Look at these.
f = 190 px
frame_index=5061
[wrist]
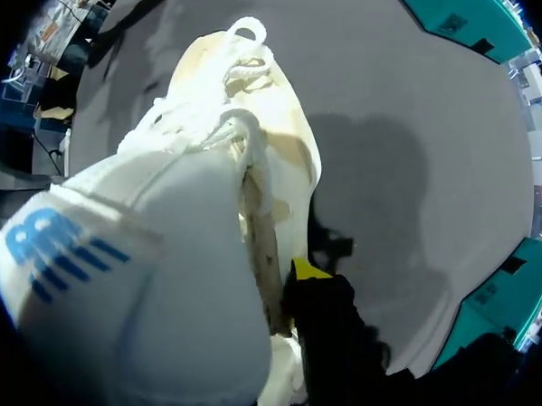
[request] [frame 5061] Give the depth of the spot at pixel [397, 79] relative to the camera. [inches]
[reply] approximately 5.3 inches
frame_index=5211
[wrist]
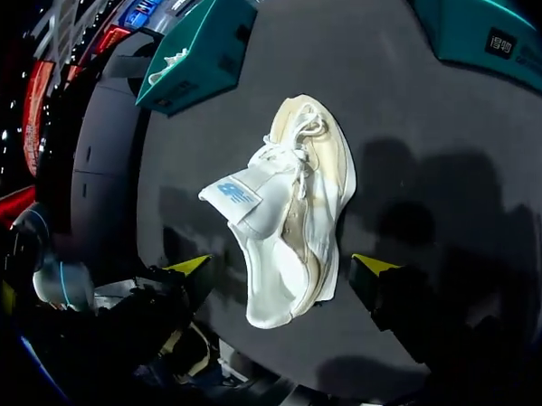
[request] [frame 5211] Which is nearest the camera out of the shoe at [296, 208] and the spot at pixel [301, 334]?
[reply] the shoe at [296, 208]
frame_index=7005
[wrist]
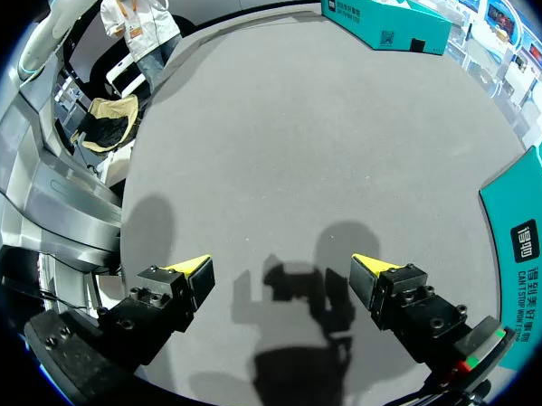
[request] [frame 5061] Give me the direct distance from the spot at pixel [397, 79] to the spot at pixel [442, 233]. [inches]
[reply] approximately 6.8 inches
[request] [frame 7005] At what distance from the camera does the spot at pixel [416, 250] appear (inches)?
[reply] approximately 6.9 inches
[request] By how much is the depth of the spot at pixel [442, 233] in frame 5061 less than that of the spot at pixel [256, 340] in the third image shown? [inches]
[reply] 1.5 inches
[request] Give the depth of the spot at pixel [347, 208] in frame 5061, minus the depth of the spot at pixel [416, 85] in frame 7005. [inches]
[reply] -3.7 inches
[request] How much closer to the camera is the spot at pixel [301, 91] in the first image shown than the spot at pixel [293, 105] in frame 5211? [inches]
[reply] 2.5 inches
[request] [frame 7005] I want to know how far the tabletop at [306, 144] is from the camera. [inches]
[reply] approximately 10.0 inches
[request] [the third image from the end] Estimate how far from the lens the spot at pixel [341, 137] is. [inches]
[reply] approximately 5.9 inches
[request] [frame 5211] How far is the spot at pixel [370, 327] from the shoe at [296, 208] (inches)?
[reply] approximately 8.6 inches
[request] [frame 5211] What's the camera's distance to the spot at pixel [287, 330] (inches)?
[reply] approximately 11.3 inches
